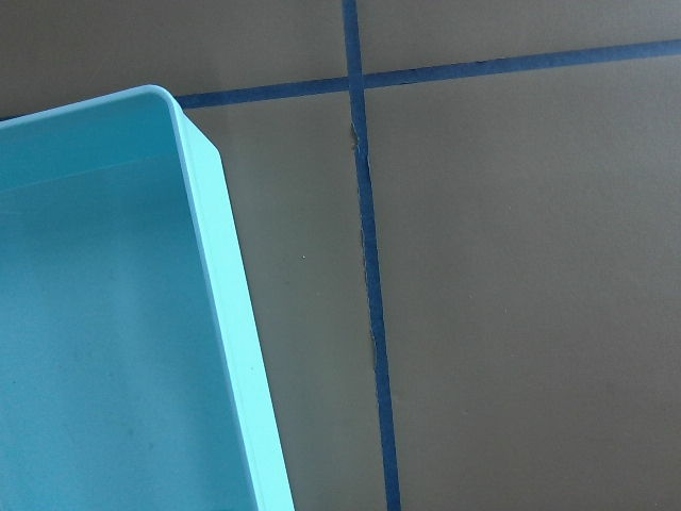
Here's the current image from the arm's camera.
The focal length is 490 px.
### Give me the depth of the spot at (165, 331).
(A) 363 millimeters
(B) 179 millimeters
A

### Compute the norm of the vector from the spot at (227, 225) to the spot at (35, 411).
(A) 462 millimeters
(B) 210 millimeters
B

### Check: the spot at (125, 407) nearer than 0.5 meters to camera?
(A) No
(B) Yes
B

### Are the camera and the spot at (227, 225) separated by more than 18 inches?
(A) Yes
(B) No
B

